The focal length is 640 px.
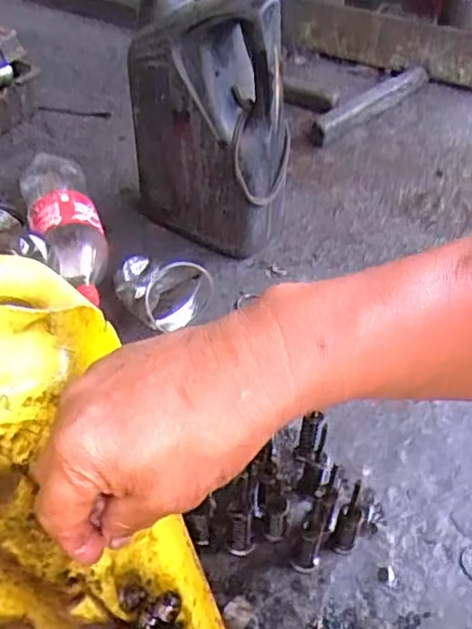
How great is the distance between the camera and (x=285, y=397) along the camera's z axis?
0.827 ft

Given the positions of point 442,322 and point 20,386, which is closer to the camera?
point 442,322

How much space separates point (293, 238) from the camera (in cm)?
94.0

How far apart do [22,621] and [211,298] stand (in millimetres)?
584

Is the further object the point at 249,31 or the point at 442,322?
the point at 249,31

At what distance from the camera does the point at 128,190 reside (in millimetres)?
1017

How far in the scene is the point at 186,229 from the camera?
91.0 cm

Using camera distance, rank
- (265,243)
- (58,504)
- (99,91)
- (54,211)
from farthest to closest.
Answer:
1. (99,91)
2. (265,243)
3. (54,211)
4. (58,504)

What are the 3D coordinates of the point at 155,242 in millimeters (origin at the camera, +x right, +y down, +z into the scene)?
(-119, -106, 949)

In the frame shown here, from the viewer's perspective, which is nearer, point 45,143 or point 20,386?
point 20,386

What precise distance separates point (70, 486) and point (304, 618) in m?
0.40

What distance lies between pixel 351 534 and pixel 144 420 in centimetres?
45.1

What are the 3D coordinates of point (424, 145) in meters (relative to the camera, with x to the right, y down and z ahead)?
(0.326, -0.292, 1.111)

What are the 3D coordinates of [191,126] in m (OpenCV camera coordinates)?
(-0.055, -0.230, 0.790)

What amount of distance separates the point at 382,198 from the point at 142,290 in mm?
442

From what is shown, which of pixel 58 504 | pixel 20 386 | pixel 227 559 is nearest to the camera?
pixel 58 504

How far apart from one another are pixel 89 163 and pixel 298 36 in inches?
18.57

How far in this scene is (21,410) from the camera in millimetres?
382

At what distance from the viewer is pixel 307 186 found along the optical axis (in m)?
1.03

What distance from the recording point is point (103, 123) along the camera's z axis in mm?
1136

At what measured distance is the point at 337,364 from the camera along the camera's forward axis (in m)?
0.26

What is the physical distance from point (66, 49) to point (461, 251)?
126.4 cm

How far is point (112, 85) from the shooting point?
117.4 cm
